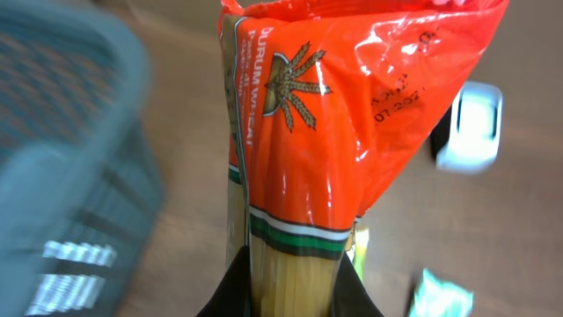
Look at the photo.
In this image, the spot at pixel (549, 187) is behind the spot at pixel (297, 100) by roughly 0.462 m.
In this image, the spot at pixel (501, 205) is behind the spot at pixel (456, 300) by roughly 0.095 m.
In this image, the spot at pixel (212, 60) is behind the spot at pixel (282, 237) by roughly 0.483 m.
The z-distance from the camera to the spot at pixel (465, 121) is 0.475 m.
